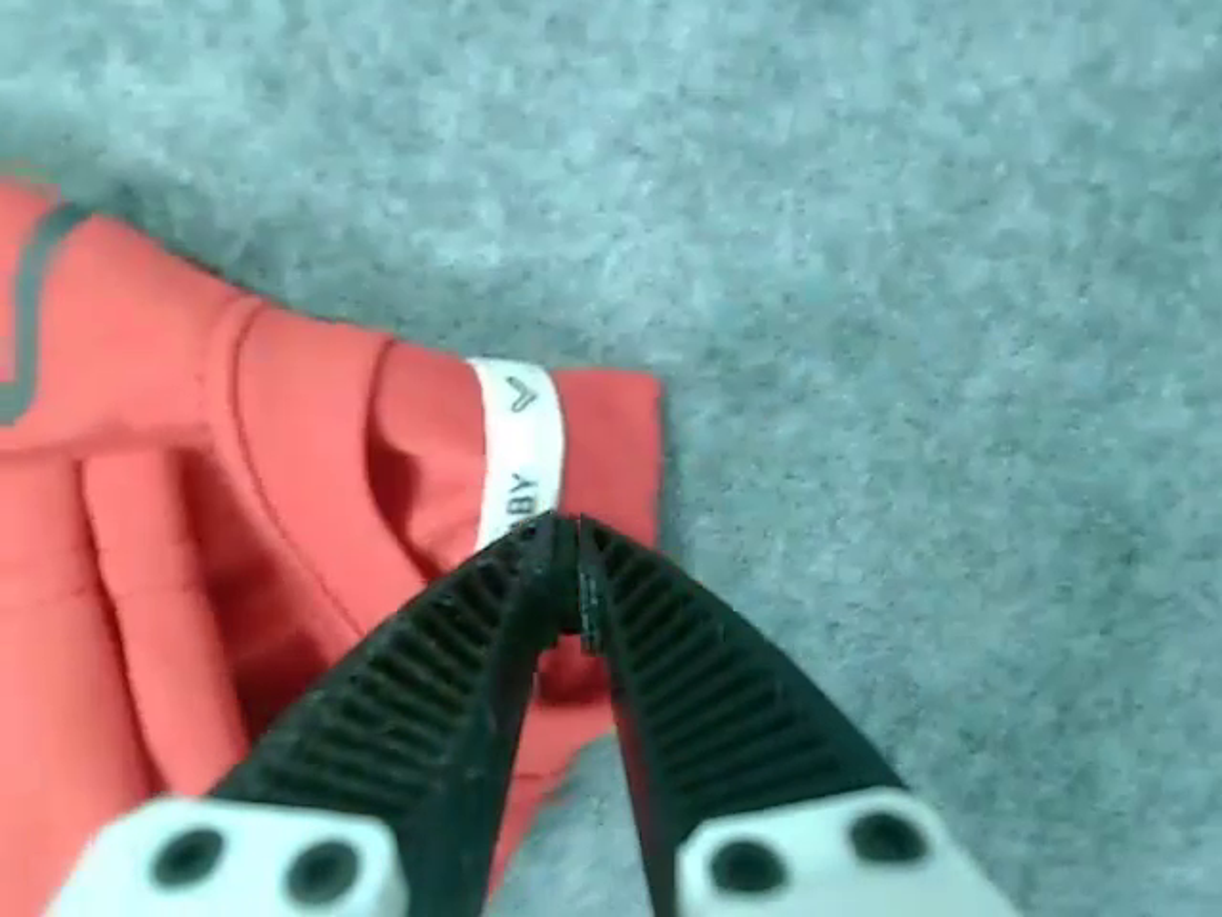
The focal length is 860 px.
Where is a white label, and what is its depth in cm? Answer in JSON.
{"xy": [518, 461], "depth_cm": 12.7}
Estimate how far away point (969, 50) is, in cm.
12.0
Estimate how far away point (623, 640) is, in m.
0.104
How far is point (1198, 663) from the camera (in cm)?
14.8
